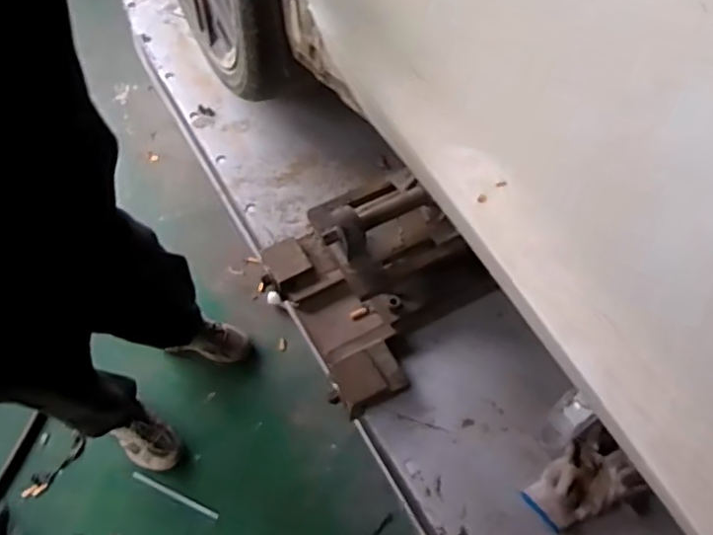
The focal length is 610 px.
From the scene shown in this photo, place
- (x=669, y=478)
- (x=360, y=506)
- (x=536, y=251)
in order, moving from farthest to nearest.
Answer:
(x=360, y=506) > (x=536, y=251) > (x=669, y=478)

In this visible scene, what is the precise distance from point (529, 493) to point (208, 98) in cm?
103.2

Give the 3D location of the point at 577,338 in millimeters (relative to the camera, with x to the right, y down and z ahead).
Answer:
(186, 59, 515)

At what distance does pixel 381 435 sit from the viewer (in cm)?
100.4

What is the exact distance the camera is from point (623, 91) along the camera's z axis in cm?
35.7

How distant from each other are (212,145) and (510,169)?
3.028 ft

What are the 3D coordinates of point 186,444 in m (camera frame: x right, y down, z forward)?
(-0.418, 0.436, 1.503)

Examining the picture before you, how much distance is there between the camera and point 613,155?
39.2cm

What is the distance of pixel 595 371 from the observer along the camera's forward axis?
505 mm

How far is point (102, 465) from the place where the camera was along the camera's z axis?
1.48m

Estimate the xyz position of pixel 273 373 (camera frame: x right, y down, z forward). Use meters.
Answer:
(-0.217, 0.278, 1.603)

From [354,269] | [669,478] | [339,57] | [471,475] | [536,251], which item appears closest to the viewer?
[669,478]

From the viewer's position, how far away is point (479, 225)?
580 millimetres

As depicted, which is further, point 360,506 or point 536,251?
point 360,506

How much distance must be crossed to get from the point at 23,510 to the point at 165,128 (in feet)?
4.04

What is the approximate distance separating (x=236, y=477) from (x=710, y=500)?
4.000 ft

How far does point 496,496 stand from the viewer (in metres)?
0.95

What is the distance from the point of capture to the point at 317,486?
4.725 ft

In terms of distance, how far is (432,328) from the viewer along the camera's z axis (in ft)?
3.59

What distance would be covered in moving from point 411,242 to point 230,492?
0.89m

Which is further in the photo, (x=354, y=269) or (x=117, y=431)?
(x=117, y=431)

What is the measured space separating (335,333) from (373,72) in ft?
1.72

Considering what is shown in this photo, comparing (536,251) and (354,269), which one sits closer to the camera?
(536,251)
